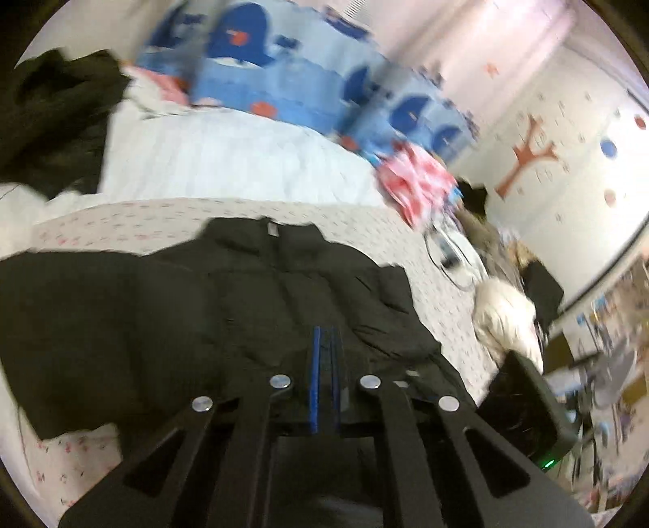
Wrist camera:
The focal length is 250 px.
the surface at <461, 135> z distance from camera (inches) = 42.5
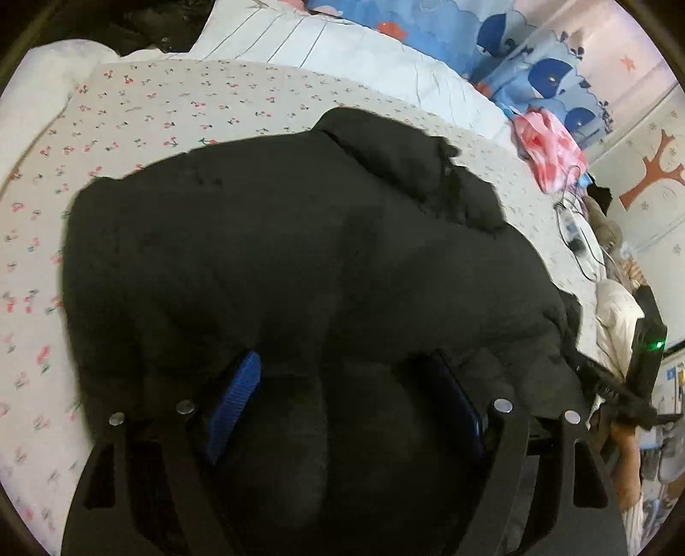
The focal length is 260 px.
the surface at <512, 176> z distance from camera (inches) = 18.4
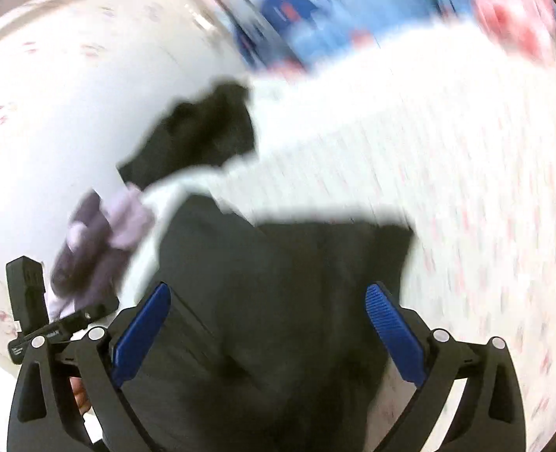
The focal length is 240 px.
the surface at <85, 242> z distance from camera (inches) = 16.1
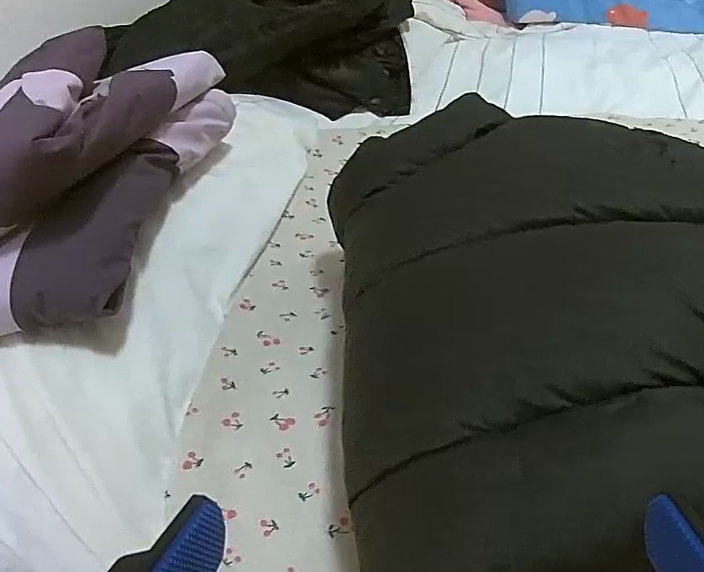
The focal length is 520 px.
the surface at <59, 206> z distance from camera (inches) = 12.3
